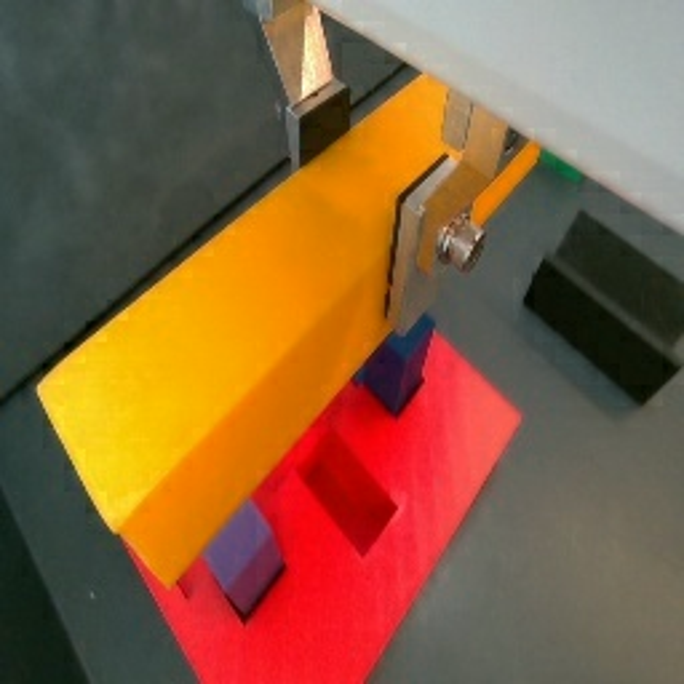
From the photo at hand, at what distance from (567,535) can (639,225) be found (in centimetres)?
28.6

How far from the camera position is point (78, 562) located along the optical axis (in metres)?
0.300

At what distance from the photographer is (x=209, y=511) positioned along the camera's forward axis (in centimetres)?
12.0

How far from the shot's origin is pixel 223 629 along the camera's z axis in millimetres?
237

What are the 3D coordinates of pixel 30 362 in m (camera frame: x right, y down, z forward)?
(-0.261, 0.011, 0.357)

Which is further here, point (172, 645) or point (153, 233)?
point (153, 233)

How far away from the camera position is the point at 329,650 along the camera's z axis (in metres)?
0.233

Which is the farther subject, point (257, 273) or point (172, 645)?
point (172, 645)

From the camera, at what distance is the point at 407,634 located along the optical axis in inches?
11.20

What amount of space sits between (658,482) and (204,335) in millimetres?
372

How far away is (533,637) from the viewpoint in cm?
28.4

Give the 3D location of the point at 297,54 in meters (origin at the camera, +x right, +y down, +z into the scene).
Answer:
(-0.012, -0.073, 0.140)

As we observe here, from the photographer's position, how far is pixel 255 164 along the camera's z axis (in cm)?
45.4

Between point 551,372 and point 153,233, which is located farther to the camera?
point 153,233

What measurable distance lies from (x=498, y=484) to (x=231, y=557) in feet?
0.718

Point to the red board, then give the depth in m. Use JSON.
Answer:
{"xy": [402, 508], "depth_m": 0.266}

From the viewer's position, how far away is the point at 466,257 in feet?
0.403

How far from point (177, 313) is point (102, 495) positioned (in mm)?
42
